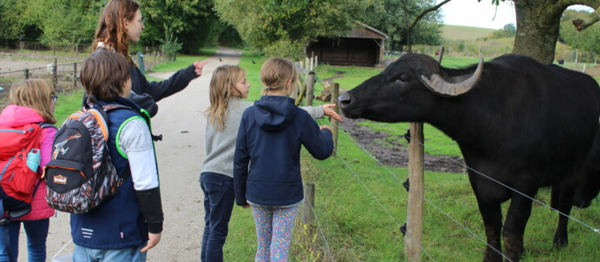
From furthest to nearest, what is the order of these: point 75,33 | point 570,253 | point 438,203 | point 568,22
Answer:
point 568,22 > point 75,33 > point 438,203 > point 570,253

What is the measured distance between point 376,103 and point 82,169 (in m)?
2.25

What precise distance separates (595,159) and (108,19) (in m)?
4.96

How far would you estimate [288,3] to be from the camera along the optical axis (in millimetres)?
6232

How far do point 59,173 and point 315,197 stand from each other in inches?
151

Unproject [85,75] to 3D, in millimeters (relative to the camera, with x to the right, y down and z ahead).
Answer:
(-1153, -299, 2611)

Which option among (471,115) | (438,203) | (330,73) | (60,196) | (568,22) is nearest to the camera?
(60,196)

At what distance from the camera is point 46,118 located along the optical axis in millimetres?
3518

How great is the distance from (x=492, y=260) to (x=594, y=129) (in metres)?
1.68

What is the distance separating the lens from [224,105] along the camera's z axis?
148 inches

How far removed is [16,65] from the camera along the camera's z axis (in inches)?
1151

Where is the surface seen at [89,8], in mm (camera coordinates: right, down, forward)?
(-24535, -14297, 56603)

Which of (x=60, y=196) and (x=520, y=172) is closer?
(x=60, y=196)

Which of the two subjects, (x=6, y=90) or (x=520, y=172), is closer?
(x=520, y=172)

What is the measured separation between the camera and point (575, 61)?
50.0 m

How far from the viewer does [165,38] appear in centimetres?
4941

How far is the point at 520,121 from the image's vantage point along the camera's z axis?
3.97 m

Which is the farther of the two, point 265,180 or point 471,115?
point 471,115

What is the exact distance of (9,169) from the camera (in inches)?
126

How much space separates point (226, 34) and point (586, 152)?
65.7 meters

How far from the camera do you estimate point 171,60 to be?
3738 centimetres

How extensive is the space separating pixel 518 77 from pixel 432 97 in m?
0.89

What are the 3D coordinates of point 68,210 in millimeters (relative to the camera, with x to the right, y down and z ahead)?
(-1162, 400, 2441)
